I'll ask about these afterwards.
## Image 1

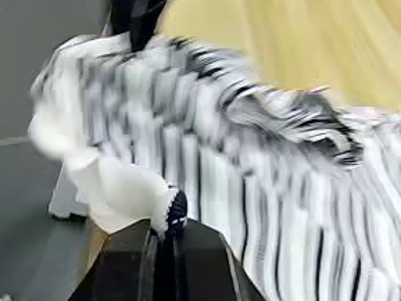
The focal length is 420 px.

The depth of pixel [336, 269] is 193 mm.
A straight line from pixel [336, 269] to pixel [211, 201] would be 66 mm long.
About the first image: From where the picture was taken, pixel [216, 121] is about 229 mm away.
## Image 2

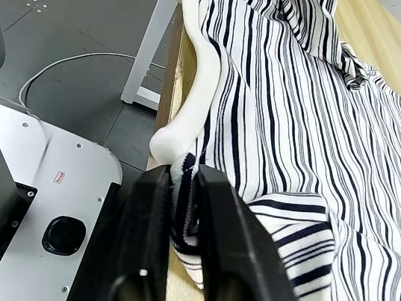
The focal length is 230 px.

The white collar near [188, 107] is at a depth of 115 mm.
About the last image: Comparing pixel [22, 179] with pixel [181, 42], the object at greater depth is pixel [22, 179].
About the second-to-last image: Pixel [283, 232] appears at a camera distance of 195 mm.
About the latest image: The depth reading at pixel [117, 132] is 871 mm.
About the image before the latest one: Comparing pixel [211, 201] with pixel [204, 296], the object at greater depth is pixel [211, 201].
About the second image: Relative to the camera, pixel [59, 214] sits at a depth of 501 mm.
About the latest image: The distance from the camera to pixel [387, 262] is 144 mm.
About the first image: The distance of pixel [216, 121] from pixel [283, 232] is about 70 mm.
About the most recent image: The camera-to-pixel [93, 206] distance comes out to 545 mm.
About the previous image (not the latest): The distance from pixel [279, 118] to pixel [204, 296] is 196 mm.
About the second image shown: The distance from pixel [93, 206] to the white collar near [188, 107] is 527 mm.
